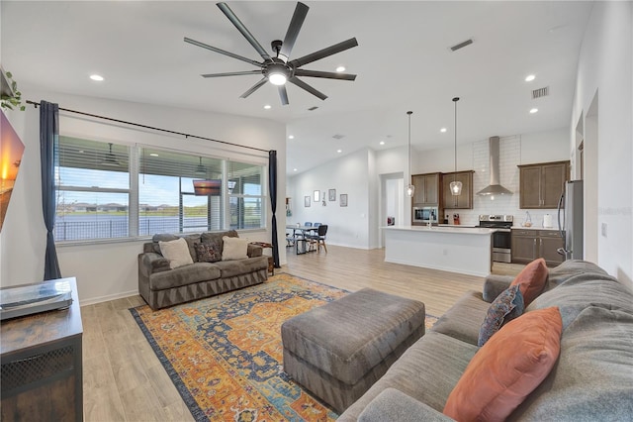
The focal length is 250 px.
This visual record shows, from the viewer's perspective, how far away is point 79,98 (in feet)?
11.5

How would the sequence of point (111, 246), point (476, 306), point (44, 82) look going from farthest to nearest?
1. point (111, 246)
2. point (44, 82)
3. point (476, 306)

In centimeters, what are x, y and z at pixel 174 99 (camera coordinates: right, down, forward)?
(-227, -178, 400)

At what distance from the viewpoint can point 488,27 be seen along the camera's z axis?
9.05ft

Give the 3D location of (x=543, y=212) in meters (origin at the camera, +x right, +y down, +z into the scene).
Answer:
(5.46, 0.04, 6.02)

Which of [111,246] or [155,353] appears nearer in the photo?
[155,353]

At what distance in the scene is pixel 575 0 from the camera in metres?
2.42

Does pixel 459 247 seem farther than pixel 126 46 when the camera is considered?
Yes

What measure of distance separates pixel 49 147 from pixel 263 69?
3.00 metres

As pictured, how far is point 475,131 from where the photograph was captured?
636 cm

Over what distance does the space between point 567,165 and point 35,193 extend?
950 centimetres

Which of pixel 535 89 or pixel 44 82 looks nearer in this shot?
pixel 44 82

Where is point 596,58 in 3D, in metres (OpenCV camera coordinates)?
(2.61, -1.41, 2.33)

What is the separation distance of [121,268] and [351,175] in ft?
21.9

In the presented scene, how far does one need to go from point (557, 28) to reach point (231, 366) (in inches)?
191

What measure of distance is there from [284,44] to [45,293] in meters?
2.57

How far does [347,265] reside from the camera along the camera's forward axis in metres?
5.82

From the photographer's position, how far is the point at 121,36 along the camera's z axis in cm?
250

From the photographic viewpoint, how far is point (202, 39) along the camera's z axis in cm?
270

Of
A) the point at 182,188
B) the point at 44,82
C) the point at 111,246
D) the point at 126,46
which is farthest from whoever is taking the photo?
the point at 182,188

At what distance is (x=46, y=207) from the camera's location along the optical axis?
126 inches

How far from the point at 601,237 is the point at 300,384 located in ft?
9.40

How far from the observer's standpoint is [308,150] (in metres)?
7.98
